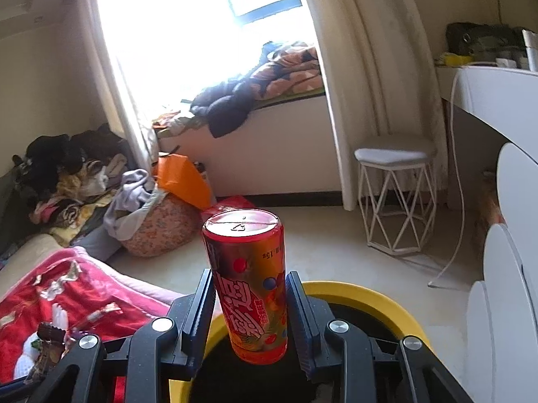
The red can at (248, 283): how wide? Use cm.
~3.1 centimetres
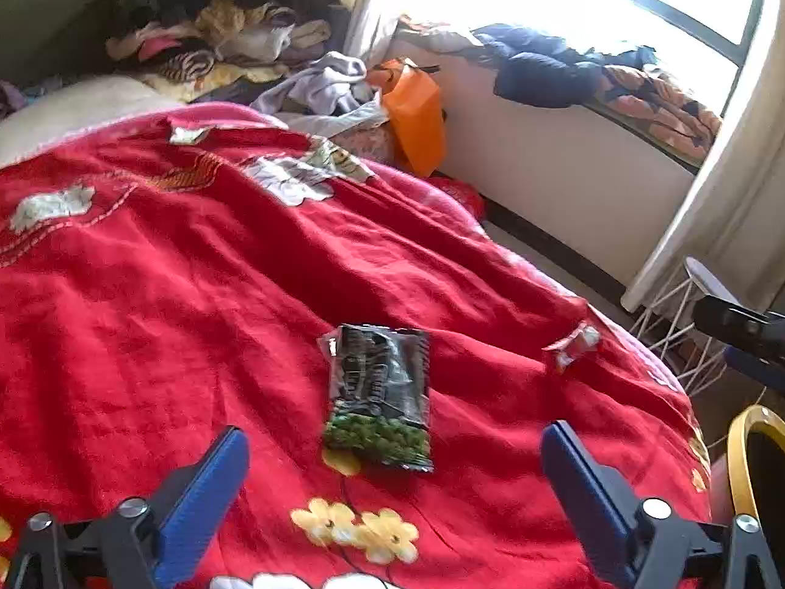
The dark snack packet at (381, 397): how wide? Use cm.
~4.7 centimetres
